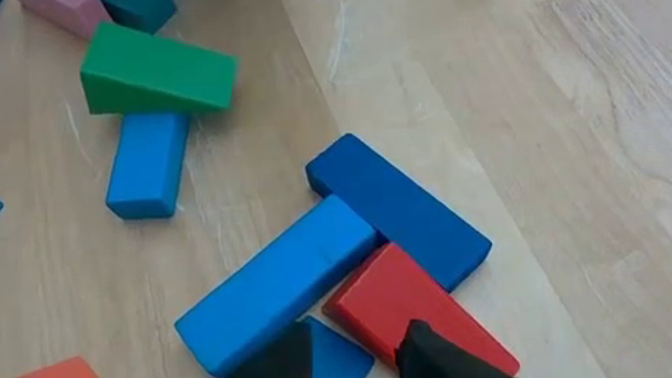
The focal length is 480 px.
> Taking image rows numbered from the top, is the row of the red block at (417, 306) minus the row of the dark blue bar positive or negative?
Positive.
> Which is nearer to bumping into the bottom border of the picture: the red block at (417, 306) or the dark blue bar?
The red block.
